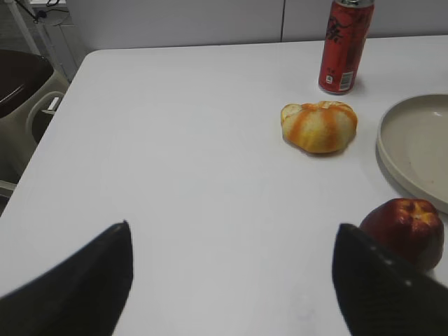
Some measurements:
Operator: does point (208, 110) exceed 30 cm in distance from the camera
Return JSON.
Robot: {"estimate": true}
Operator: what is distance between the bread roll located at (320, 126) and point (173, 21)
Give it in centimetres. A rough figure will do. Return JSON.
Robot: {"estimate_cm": 38}
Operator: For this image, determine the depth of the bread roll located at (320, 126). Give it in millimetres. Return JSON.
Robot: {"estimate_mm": 447}
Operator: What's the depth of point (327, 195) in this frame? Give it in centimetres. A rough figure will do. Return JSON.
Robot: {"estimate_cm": 43}
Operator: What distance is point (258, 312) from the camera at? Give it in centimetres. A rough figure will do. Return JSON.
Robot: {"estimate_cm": 33}
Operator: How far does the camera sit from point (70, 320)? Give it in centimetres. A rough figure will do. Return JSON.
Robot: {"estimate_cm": 8}
